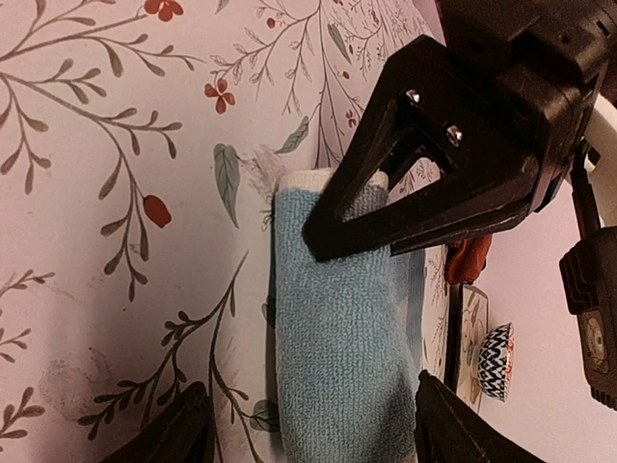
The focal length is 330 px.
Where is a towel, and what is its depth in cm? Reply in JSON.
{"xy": [345, 371], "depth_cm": 10.3}
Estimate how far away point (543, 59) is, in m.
0.061
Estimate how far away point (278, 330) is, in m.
0.121
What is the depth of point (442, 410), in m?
0.070
